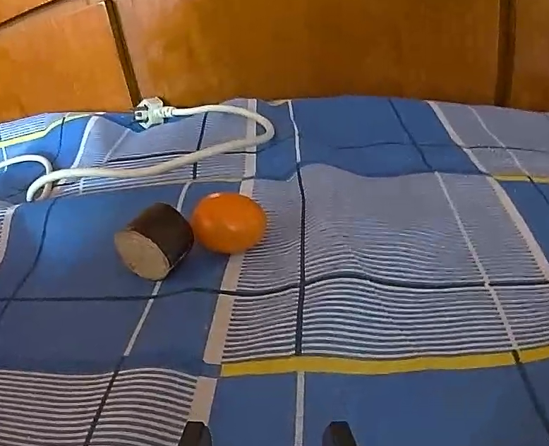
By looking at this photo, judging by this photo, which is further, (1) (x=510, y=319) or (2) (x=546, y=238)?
(2) (x=546, y=238)

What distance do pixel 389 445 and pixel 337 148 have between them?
0.231 meters

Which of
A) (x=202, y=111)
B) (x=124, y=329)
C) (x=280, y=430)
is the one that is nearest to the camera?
(x=280, y=430)

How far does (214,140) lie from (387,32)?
8.29 inches

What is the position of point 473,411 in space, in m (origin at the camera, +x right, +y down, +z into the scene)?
(0.075, 0.067, 0.138)

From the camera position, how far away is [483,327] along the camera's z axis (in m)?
0.173

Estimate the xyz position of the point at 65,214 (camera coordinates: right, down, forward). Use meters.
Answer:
(-0.143, -0.011, 0.275)

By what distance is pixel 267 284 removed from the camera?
0.211 metres

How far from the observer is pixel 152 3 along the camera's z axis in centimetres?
38.8

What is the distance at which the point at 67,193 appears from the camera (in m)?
0.296

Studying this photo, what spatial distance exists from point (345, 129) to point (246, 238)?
164 mm

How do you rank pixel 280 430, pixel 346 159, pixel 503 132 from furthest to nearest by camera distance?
pixel 503 132
pixel 346 159
pixel 280 430

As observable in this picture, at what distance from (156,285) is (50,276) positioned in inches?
3.01

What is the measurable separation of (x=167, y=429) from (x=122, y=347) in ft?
0.174

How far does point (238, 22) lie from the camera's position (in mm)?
400

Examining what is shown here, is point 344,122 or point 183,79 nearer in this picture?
point 344,122

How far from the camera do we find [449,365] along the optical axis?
15.8cm

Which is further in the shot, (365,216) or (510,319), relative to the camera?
(365,216)

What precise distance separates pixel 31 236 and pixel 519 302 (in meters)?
0.300

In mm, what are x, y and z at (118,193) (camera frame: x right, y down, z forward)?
(-108, -23, 289)

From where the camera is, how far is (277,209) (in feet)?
0.868

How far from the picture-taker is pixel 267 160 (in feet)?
1.035

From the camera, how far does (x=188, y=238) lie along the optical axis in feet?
0.743
